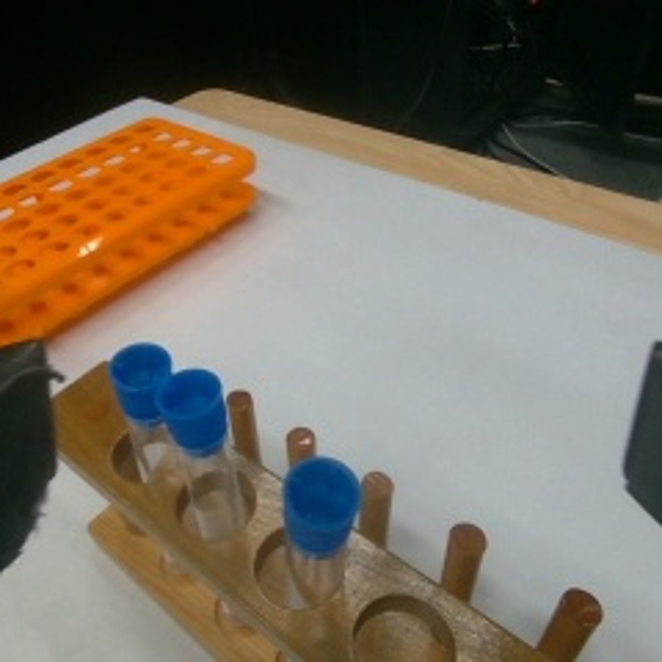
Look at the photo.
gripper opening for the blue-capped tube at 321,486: 1.2 cm.
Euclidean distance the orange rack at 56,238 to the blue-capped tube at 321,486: 28.4 cm.
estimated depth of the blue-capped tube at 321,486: 12.6 cm.
